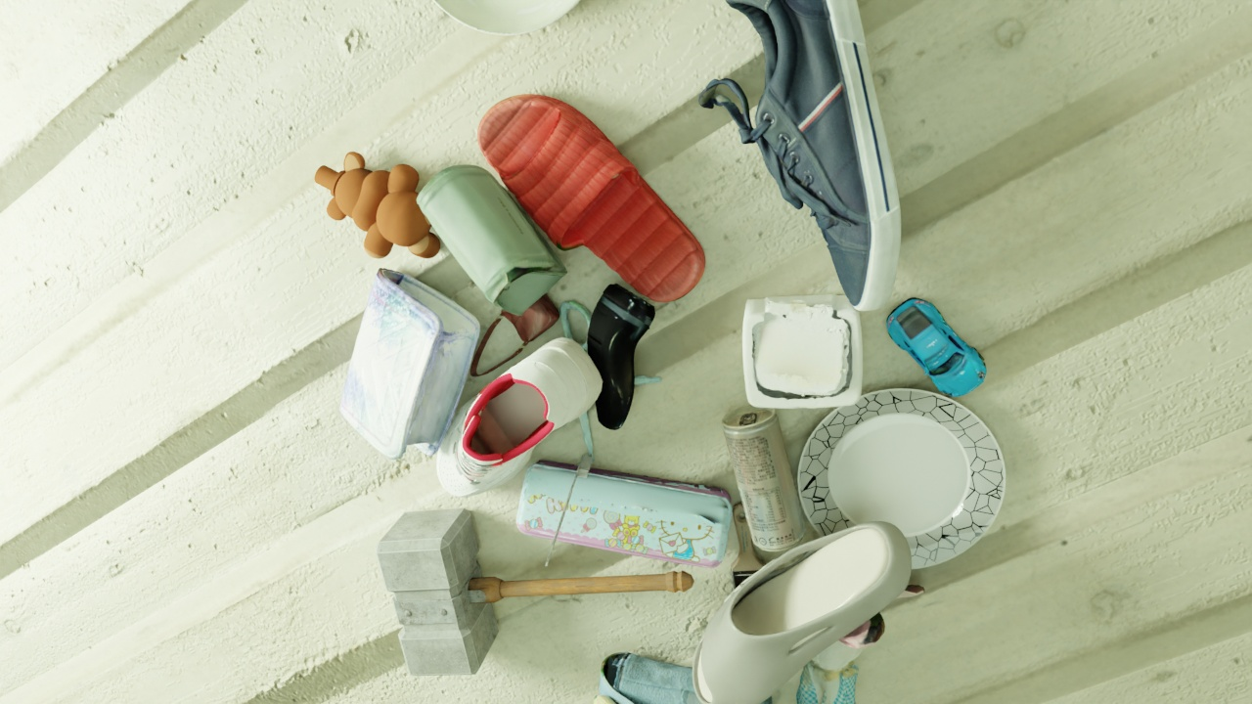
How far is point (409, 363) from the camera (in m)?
0.854
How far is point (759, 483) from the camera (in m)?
0.839
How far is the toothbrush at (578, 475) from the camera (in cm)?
83.1
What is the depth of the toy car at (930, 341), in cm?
80.7
